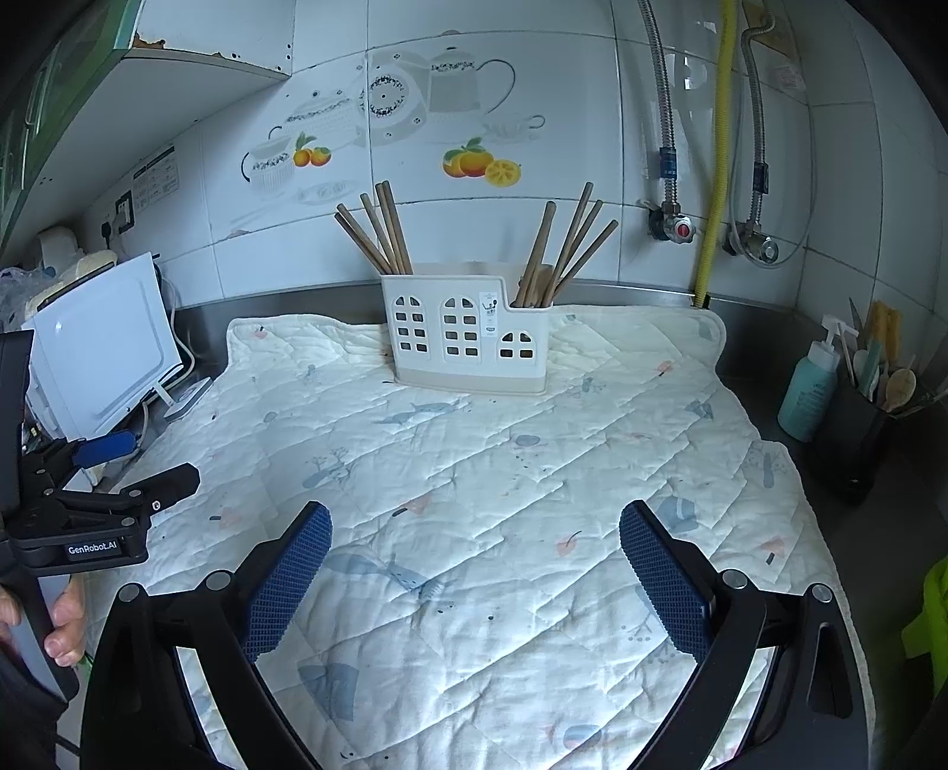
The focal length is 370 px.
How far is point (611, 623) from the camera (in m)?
0.188
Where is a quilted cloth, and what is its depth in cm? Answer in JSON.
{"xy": [475, 621], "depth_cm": 20.0}
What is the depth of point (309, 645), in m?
0.181
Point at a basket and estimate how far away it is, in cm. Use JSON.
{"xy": [455, 330], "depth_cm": 40.1}
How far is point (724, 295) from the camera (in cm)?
41.8
